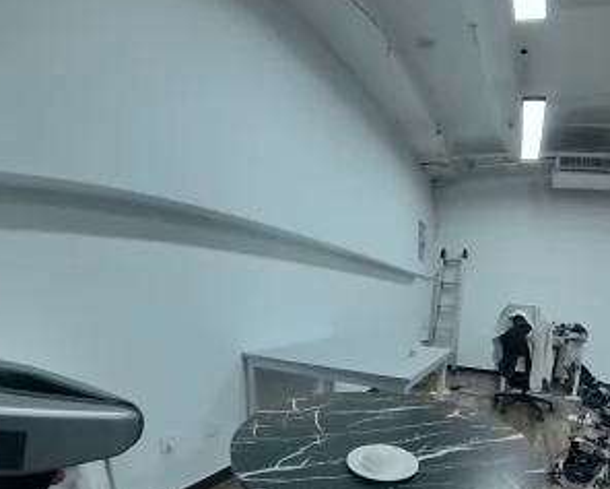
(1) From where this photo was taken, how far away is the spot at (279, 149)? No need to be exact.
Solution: 1.9 metres
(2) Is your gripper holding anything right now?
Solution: Nothing that can be seen
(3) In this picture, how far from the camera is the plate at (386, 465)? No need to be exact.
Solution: 0.5 metres
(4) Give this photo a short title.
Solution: White plate on a dark marbled table
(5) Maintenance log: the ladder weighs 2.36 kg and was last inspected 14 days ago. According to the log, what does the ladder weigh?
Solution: 2.36 kg
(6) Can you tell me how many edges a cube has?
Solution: 12 edges
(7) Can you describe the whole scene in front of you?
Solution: I'm in a white-walled room with a dark, white-veined table in the foreground and a white table behind it. Farther back there's a ladder against the wall, an office chair and a cluttered pile of things on the right. Bright lights hang from the ceiling, and part of a grey object shows at the left edge.
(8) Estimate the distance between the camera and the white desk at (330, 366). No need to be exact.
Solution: 1.4 metres
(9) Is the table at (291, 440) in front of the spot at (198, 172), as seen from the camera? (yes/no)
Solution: yes
